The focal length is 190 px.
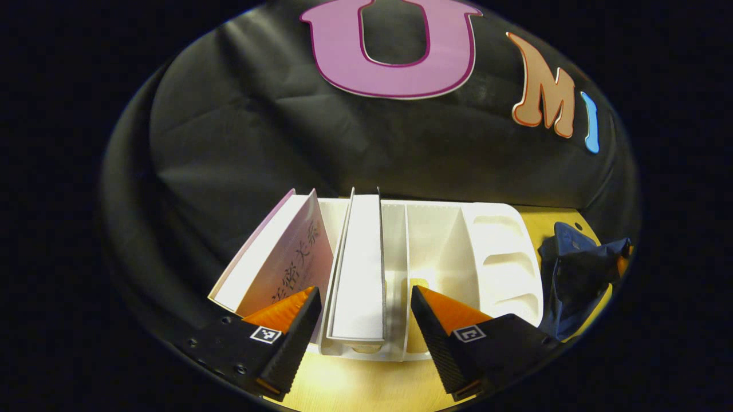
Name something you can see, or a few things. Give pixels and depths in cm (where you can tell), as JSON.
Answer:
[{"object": "white bookshelf", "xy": [504, 251], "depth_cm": 18.7}, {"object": "pink book", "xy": [286, 269]}, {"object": "white book", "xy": [361, 280]}]

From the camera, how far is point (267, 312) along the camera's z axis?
3.48 inches

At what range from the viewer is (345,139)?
1.170 ft

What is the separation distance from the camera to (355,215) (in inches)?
6.36

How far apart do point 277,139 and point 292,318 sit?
15.51 inches

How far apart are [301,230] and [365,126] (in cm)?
26.7

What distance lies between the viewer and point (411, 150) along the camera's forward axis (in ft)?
1.14

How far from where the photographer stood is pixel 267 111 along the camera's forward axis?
0.29 meters

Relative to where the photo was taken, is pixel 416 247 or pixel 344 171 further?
pixel 344 171

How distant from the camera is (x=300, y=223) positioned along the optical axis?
16.3cm

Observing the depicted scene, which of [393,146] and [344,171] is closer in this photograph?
[393,146]

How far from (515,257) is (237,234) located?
1.862 feet

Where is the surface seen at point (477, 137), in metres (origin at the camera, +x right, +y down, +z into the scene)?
(0.217, -0.160, 0.288)

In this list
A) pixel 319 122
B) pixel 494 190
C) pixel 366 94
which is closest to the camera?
pixel 366 94

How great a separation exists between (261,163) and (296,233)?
1.001ft

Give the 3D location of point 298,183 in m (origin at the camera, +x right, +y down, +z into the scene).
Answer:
(-0.176, -0.076, 0.447)

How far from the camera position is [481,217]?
22.3 cm

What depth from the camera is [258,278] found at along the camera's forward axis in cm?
10.0
